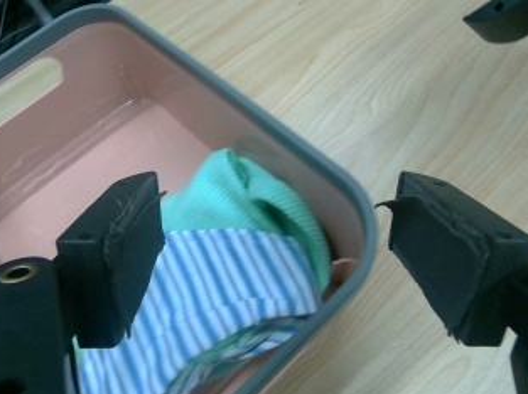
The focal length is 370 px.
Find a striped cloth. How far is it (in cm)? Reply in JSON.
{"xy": [231, 295], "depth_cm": 20.6}
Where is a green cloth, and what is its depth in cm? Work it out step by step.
Pixel: (235, 197)
Edge pixels: (188, 186), (325, 240)
Size in the image = √((325 - 188)² + (240 - 186)²) = 147 px
Actual size ≈ 9.1 cm
Depth = focal length × actual size / size in the image = 370 × 9.1 / 147 = 22.9 cm
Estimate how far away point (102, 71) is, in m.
0.295
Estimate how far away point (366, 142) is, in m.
0.273
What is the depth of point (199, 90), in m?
0.227
